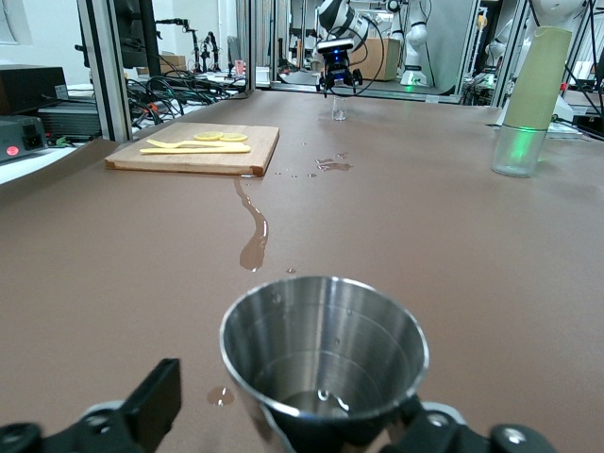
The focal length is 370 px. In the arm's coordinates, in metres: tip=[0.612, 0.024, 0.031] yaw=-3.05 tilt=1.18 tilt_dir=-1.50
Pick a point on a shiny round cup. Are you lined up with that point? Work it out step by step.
Shiny round cup: at (326, 356)
Where the gripper would land if it went straight down: (282, 369)
Offset right in the image ≈ 0.019 m
Offset up in the image ≈ -0.002 m
Image right, in the arm's axes = (cos(yaw), sin(yaw)) = (cos(-3.05), sin(-3.05)) = (-0.996, -0.091)
Image up, in the arm's axes = (-sin(yaw), cos(yaw)) = (0.091, -0.996)
Move = offset right · image right + offset up · image up = 0.019 · (-0.996, -0.091) + (-0.002) · (0.091, -0.996) = (-0.019, 0.000) m
New position = tip + move = (0.612, 0.024) + (-0.019, 0.000) = (0.593, 0.024) m
Length of the move = √((-0.019)² + 0.000²) = 0.019 m
Lined up (within 0.02 m)? 0.019 < 0.02, so yes
